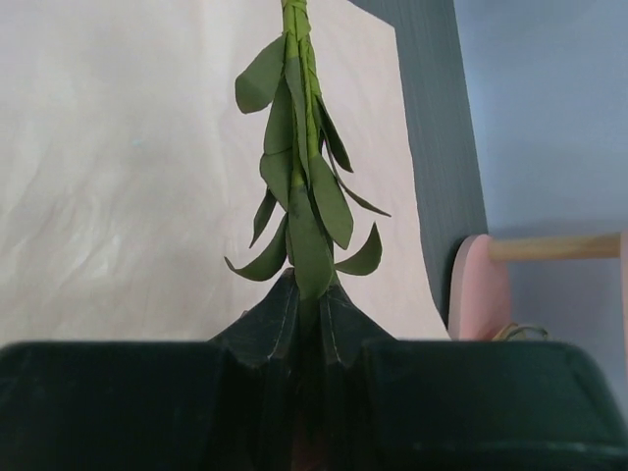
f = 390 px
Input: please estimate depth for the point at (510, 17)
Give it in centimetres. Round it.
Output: About 57 cm.
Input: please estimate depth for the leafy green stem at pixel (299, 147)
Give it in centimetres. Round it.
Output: About 11 cm.
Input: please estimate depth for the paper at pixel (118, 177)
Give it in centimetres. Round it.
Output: About 20 cm.
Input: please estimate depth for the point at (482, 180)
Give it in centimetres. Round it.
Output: About 64 cm.
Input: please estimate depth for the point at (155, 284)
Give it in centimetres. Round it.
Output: About 21 cm.
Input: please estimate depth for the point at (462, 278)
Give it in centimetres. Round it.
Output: About 46 cm.
